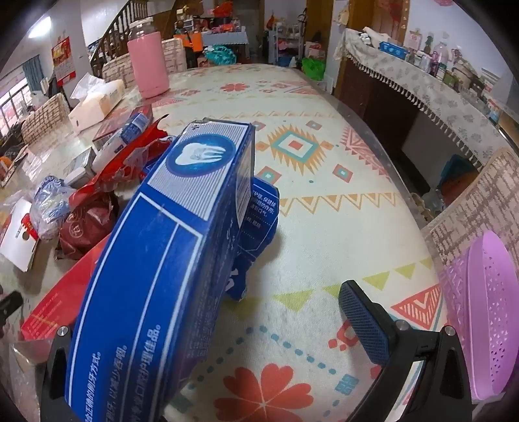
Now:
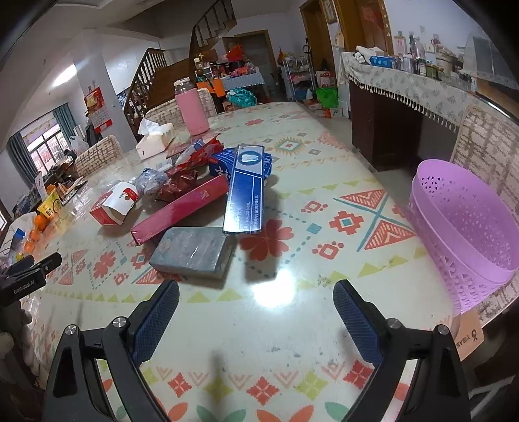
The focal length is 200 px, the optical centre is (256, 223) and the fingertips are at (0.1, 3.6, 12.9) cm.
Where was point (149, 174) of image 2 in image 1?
[45, 197]
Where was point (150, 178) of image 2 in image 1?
[45, 209]
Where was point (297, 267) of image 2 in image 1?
out of view
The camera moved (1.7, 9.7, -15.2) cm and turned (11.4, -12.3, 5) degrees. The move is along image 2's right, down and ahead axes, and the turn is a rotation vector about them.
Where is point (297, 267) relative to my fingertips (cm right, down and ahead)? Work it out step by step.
Match in image 1: out of view, so can't triangulate
Depth ≈ 17.1 cm
Right of the camera ≈ 3.7 cm
Down from the camera ≈ 3.8 cm
From the fingertips = (right, down, depth) − fingertips = (3.7, 3.8, 17.1) − (0.1, 3.6, 12.9) = (3.6, 0.2, 4.2) cm
Between the fingers? no
